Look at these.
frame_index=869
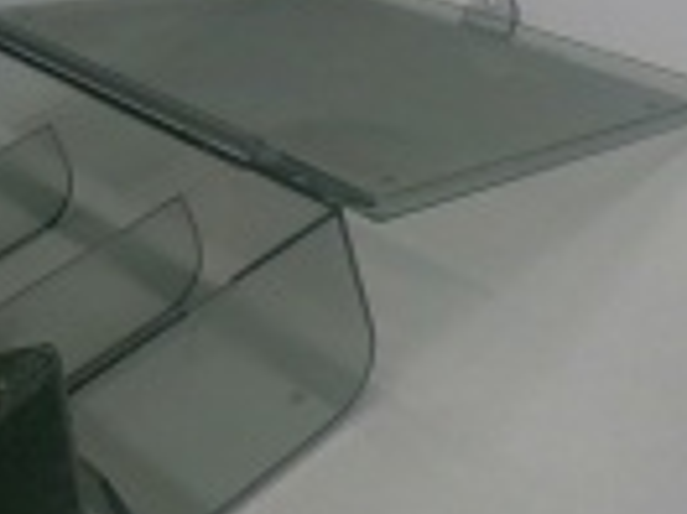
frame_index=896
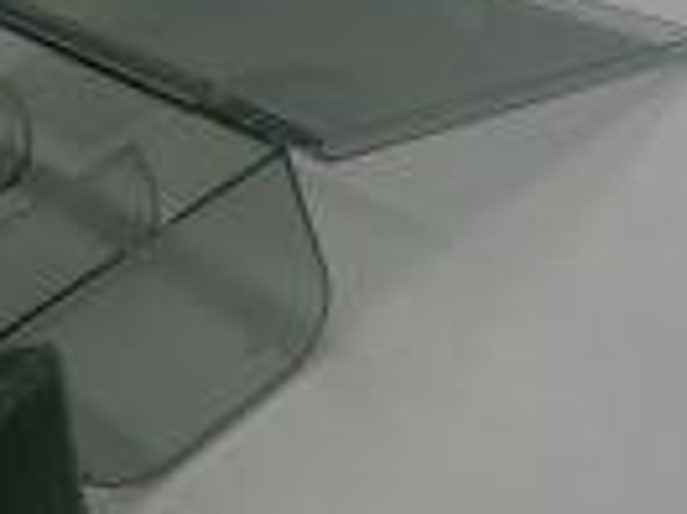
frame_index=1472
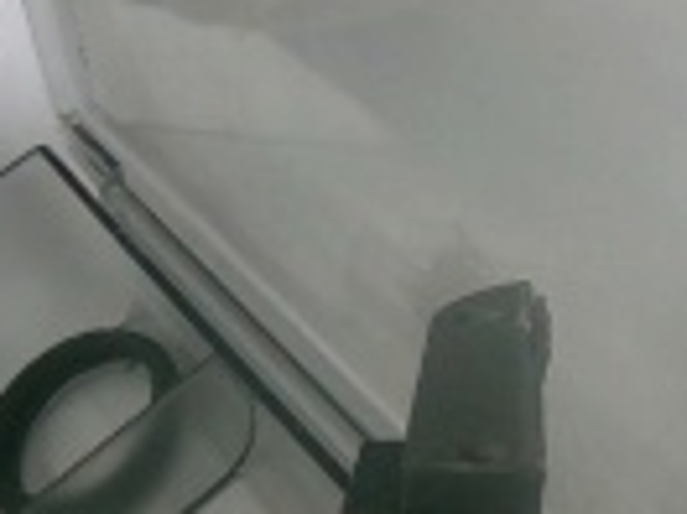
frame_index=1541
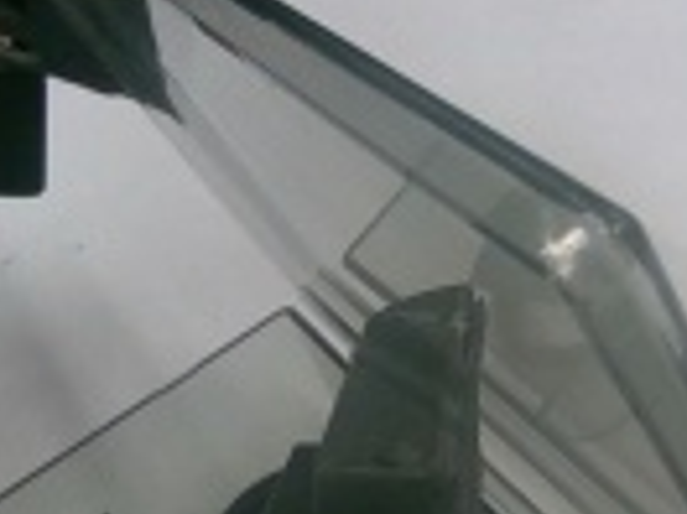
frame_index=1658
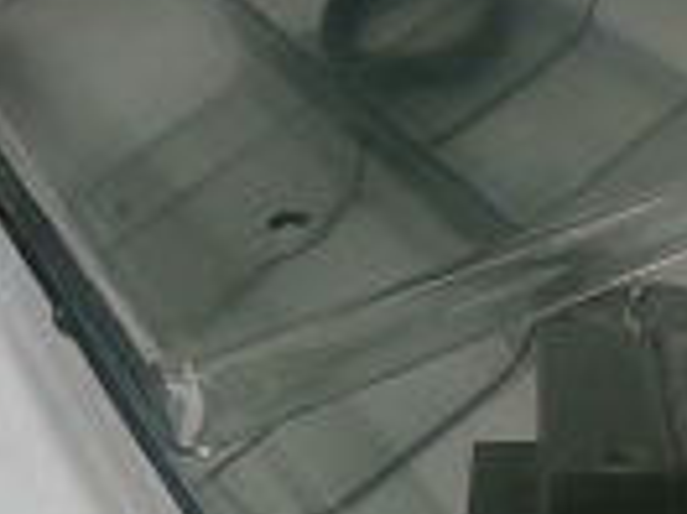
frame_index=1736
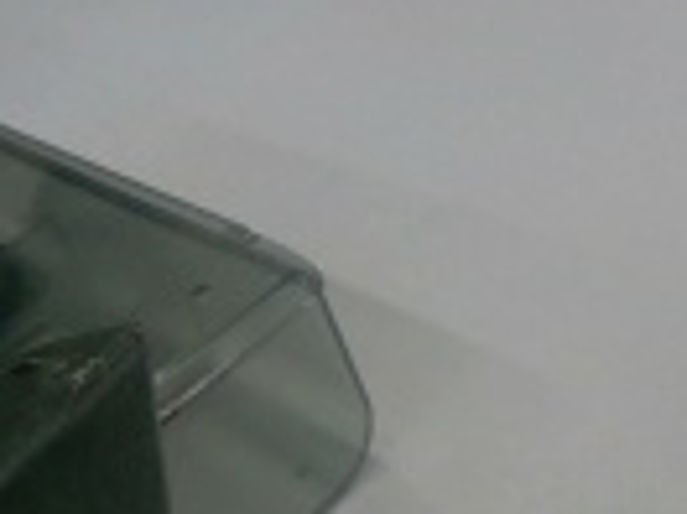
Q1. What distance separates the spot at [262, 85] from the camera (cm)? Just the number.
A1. 39.6

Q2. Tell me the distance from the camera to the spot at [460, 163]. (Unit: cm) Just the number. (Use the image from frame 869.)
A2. 29.4

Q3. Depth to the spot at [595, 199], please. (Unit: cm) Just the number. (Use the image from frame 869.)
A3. 27.1

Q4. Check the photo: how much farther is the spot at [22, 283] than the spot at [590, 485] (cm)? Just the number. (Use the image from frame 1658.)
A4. 17.6

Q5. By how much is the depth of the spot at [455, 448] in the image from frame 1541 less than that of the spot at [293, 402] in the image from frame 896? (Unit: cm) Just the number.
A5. 14.1

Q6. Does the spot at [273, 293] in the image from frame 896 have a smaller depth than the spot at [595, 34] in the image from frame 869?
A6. Yes

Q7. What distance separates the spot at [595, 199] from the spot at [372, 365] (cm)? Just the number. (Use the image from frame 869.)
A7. 7.6

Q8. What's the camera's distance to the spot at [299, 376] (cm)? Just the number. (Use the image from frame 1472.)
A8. 17.2

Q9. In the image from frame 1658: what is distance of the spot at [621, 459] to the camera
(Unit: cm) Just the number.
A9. 8.3

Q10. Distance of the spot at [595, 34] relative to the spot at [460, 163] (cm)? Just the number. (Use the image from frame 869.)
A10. 7.4

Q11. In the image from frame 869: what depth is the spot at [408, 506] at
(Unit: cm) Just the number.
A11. 20.8

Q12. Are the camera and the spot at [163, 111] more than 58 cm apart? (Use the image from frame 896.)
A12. No

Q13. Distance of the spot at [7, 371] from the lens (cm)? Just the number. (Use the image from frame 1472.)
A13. 24.4

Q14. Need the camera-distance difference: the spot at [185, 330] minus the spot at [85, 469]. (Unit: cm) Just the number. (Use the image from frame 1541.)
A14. 9.5

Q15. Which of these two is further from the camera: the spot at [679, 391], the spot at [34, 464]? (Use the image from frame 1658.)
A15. spot at [34, 464]

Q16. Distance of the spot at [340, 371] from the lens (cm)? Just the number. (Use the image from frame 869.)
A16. 22.5

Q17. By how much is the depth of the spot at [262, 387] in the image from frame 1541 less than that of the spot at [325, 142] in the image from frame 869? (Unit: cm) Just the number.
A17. 5.3

